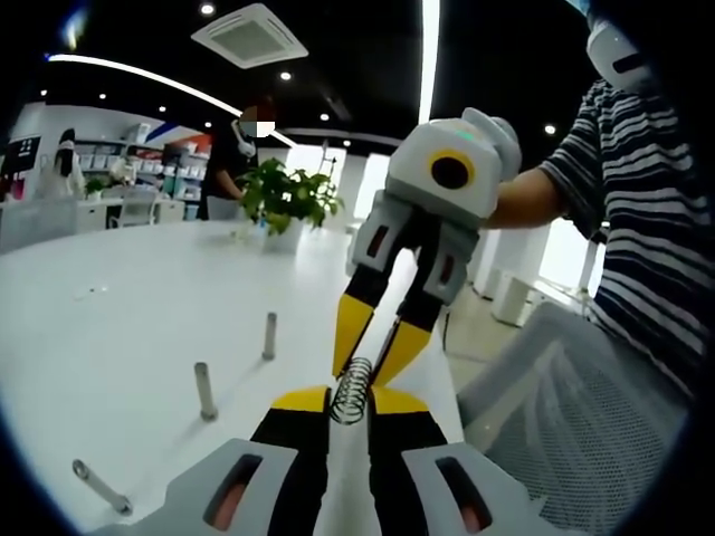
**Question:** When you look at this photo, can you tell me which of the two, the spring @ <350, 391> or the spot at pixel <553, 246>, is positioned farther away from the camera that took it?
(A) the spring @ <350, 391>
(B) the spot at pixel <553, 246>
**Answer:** B

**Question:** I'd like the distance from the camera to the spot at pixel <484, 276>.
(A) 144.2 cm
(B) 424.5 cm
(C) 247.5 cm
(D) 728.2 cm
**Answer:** B

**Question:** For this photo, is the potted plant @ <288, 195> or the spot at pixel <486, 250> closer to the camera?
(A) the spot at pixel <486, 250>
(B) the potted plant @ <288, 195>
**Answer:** B

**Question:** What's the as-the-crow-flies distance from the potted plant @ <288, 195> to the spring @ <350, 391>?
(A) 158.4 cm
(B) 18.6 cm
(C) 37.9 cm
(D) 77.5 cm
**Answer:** D

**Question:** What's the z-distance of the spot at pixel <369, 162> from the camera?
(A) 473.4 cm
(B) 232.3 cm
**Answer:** A

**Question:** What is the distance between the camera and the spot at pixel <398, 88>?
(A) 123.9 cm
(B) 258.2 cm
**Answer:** B

